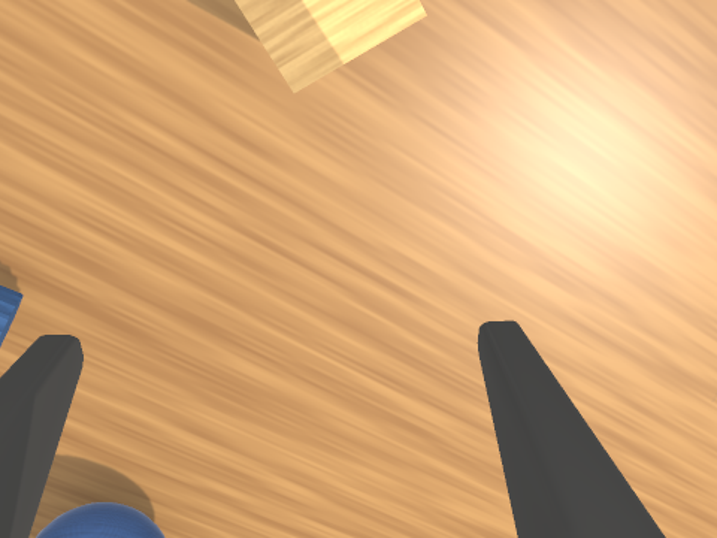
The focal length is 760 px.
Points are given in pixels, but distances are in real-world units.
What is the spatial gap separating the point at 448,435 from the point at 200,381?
74mm

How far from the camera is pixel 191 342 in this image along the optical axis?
0.655 ft

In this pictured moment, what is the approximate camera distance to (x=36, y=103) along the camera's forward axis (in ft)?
0.536

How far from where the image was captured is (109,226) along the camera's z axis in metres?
0.180

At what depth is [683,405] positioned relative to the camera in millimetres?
223

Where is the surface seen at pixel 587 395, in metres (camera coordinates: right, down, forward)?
(0.066, 0.036, 0.218)

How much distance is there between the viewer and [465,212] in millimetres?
184

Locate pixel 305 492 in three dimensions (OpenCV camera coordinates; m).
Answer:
(-0.016, 0.069, 0.232)

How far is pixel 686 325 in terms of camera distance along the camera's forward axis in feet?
0.678

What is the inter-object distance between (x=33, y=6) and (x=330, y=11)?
6.6 cm

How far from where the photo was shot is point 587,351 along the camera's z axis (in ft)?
0.688

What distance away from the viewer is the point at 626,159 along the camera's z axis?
0.588ft

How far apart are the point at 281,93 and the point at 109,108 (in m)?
0.038

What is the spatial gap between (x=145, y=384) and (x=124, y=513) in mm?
39

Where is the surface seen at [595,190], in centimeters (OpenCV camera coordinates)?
(5.7, -1.9, 18.3)

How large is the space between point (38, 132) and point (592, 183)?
12.8 cm

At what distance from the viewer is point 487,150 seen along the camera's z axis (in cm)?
17.6
